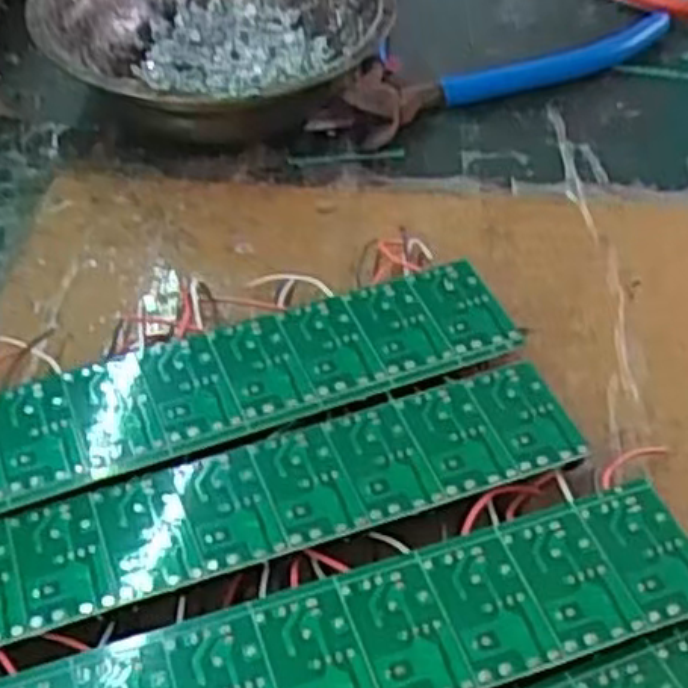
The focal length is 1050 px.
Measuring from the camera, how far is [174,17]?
0.421 metres

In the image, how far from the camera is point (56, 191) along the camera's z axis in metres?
0.362

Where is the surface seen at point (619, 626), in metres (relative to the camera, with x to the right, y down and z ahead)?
(0.061, 0.063, 0.230)

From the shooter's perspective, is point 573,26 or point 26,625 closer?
point 26,625

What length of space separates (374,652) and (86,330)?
143mm

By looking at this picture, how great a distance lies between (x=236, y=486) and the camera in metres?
0.261

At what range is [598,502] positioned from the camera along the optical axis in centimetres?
25.4

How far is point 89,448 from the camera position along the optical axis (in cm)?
26.6

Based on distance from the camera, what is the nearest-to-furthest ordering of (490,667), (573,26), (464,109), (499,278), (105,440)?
(490,667) → (105,440) → (499,278) → (464,109) → (573,26)

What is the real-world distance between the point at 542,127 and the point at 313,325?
145 millimetres

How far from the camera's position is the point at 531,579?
0.787 feet

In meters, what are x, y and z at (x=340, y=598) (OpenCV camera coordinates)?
(-0.001, 0.058, 0.238)

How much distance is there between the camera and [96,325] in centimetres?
31.9

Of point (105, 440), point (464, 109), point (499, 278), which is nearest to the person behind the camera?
point (105, 440)

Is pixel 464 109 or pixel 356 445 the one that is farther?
pixel 464 109

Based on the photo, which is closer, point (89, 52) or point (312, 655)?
point (312, 655)

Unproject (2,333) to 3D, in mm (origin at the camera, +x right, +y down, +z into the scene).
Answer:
(-103, -3, 317)

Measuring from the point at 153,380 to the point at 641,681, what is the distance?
0.144m

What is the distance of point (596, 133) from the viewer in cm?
38.5

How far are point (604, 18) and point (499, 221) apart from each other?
14.5 centimetres

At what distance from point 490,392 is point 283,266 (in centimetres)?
8.9

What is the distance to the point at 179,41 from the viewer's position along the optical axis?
0.411 m

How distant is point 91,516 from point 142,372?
0.046 meters
